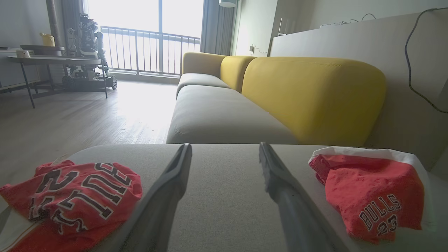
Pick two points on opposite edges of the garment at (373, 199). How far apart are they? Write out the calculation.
True size ≈ 13.9 cm
Edges: (364, 148), (381, 239)
Size in the image = √((381 - 364)² + (239 - 148)²) = 93 px
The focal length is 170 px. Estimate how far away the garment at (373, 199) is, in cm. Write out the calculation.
Depth = focal length · true size / size in the image = 170 · 13.9 / 93 = 25.4 cm
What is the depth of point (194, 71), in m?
2.423
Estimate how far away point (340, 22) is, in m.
1.146
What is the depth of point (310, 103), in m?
0.726
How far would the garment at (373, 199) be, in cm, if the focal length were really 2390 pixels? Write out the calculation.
Depth = focal length · true size / size in the image = 2390 · 13.9 / 93 = 357.2 cm
